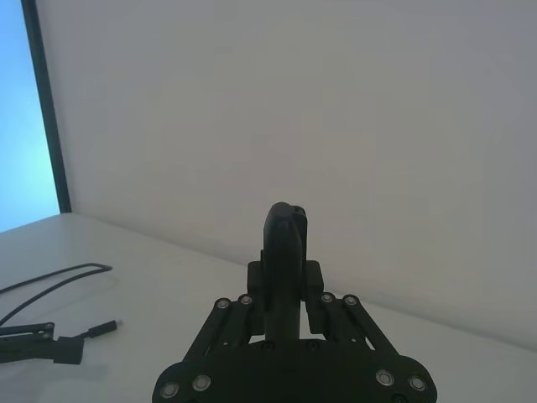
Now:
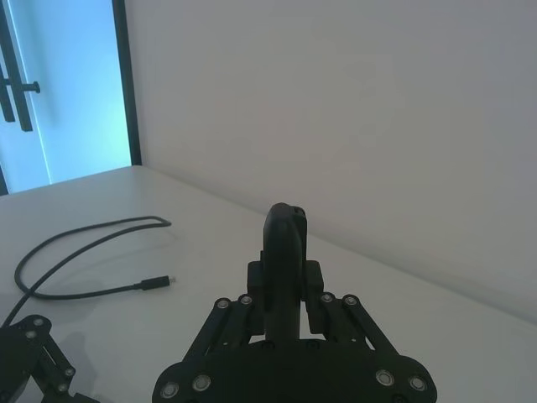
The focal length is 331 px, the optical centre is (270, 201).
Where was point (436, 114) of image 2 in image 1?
[335, 155]
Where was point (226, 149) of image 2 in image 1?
[160, 191]
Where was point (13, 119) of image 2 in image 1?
out of view
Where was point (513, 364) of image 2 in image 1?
[410, 349]
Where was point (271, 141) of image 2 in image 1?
[201, 182]
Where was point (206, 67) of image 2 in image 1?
[134, 117]
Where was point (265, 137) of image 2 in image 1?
[196, 179]
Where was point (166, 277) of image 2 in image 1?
[112, 322]
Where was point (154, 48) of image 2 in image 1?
[79, 98]
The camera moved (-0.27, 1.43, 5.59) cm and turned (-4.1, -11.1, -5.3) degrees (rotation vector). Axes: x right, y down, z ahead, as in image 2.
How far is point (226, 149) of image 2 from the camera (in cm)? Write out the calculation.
Same point in image 1: (160, 191)
Lens distortion: small
Corrected for the turn = (160, 191) rotated by (4.1, 11.1, 5.3) degrees = (230, 161)
Shift in y = 161 - 149 = 12 px
Pixels from centre = 161 - 201 = -40 px
Depth = (focal length * move down - pixels from centre * move ahead) / shift = (331 * 1.43 - (-40) * 5.59) / 12 = (473.33 - (-223.6)) / 12 = 696.93 / 12 = 58.1 cm
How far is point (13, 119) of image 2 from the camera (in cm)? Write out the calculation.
Same point in image 1: out of view, so can't triangulate
Estimated depth: about 120.4 cm
